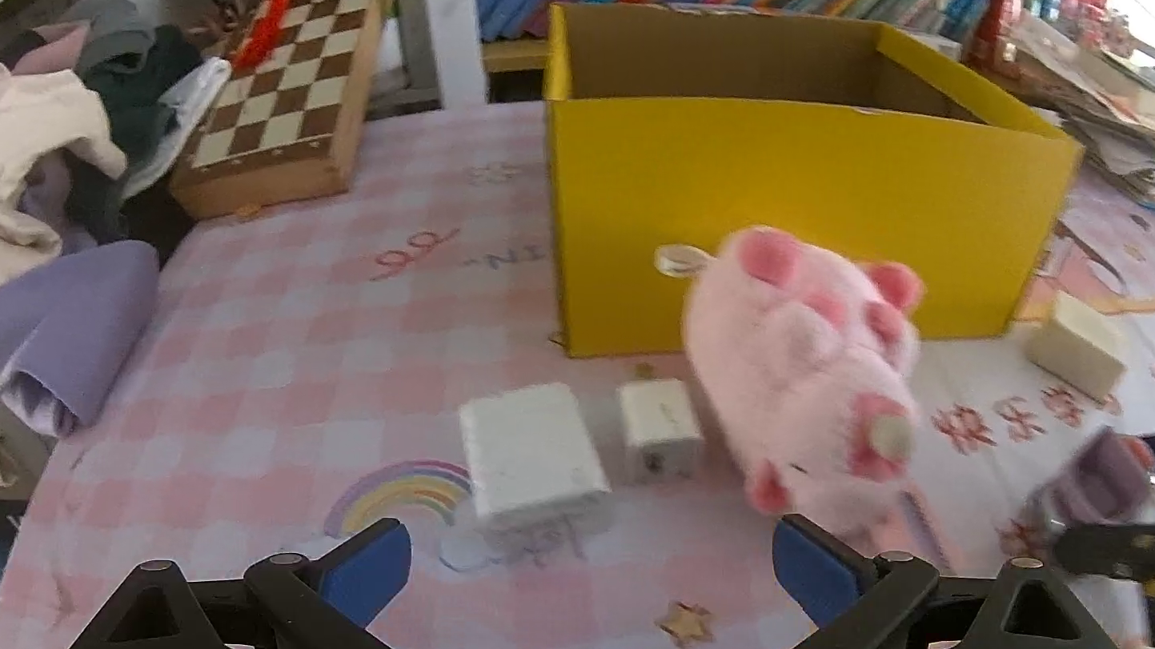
Operator: Relative to where the chessboard near (290,89) is, is the large white charger near (530,458) farther from the lens or closer to it?
Robot: closer
Operator: In image coordinates, must the truck move up or down to reach the chessboard near (290,89)?
Robot: up
Operator: Does the chessboard near (290,89) need to be pushed right or left to be horizontally centred in the photo?
Robot: right
Operator: Would you say the small charger near (663,440) is narrower than 0.017 metres? Write 1 for yes and 0 for no.
Robot: 0
